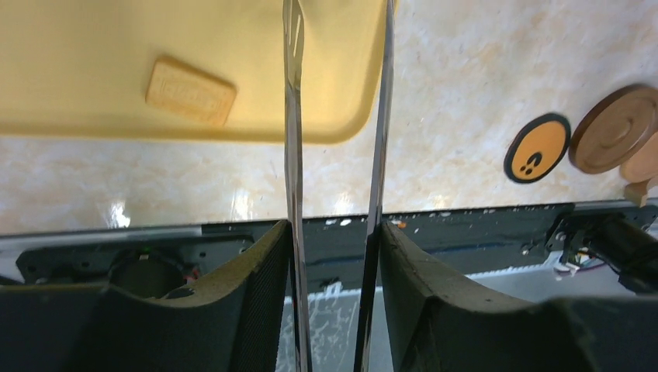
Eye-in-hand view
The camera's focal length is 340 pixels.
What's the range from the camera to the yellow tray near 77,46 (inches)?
Approx. 8.4 in.
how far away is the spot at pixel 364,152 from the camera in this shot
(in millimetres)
Approx. 322 mm.
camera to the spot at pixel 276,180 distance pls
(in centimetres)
Approx. 31.5 cm.
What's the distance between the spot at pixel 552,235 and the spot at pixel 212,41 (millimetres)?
Approx. 495 mm.
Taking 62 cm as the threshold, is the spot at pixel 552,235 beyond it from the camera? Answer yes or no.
No.
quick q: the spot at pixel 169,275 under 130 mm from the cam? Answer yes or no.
No.
